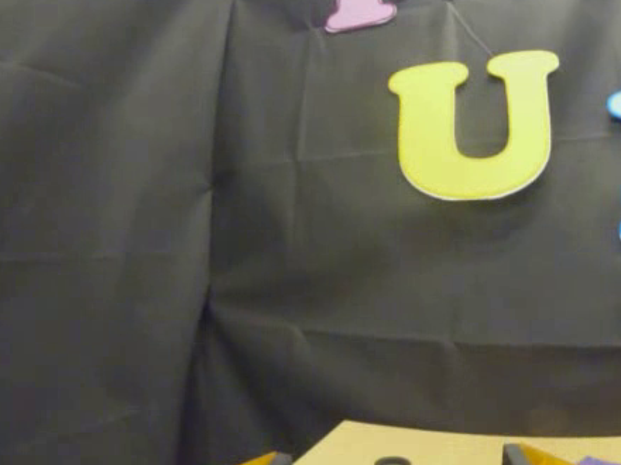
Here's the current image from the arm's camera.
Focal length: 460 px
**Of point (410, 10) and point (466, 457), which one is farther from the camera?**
point (410, 10)

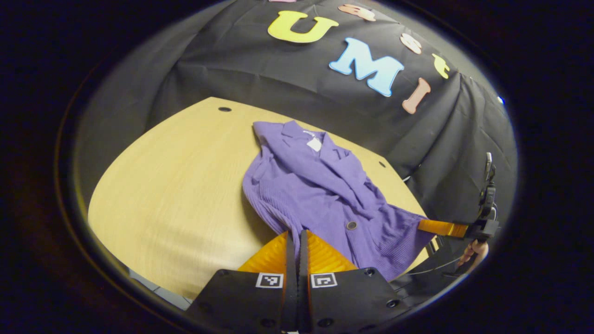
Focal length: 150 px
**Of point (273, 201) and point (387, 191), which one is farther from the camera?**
point (387, 191)

